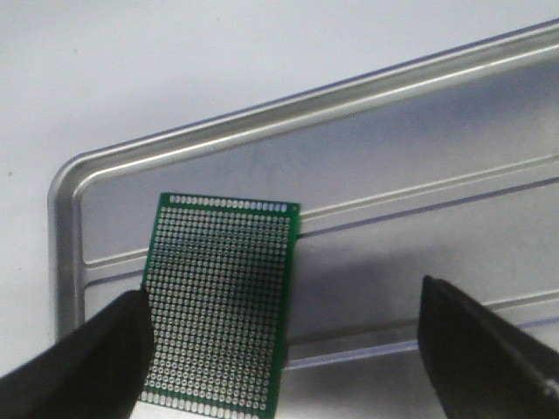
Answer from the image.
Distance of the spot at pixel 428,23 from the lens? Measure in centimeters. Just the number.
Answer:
18.3
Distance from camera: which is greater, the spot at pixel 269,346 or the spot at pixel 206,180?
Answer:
spot at pixel 206,180
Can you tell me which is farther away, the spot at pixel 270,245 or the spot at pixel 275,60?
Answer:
spot at pixel 275,60
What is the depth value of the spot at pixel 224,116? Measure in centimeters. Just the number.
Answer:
18.4
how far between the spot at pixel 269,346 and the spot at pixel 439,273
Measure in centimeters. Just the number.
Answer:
6.6
